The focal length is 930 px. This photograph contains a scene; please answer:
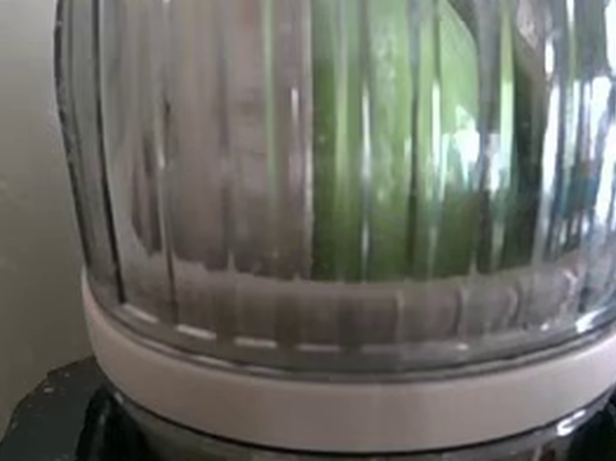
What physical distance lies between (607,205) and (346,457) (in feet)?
0.081

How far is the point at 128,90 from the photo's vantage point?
6.1 centimetres

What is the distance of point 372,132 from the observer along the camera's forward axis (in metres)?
0.058

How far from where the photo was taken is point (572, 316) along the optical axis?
65mm

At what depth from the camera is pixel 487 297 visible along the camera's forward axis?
62 millimetres

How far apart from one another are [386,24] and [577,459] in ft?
0.130

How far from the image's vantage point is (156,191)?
0.061 metres

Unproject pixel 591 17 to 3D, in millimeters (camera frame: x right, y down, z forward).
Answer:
(18, -14, 62)

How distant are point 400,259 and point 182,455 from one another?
0.073 ft

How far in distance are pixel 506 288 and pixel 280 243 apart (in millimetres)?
16

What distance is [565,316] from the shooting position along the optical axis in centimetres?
6.5

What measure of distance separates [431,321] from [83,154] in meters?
0.027

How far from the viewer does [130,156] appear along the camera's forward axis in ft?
0.201

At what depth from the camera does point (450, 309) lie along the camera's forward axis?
6.1 centimetres

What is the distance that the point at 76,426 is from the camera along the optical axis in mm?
70

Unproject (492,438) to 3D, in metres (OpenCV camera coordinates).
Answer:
(0.013, 0.015, 0.064)

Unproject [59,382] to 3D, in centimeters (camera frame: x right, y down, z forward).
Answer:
(-2.1, 1.3, 7.6)
